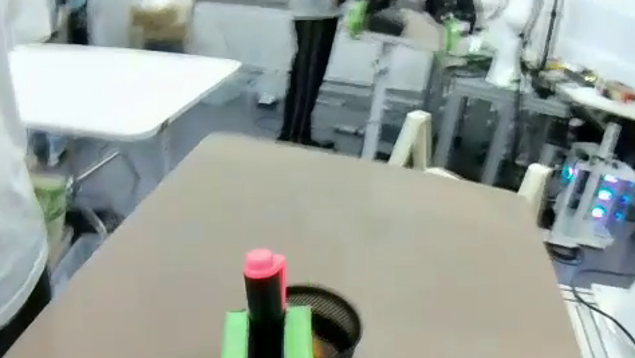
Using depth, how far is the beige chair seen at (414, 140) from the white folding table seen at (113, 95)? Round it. roughly 81 cm
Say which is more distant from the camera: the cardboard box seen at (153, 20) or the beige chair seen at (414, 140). It's the cardboard box.
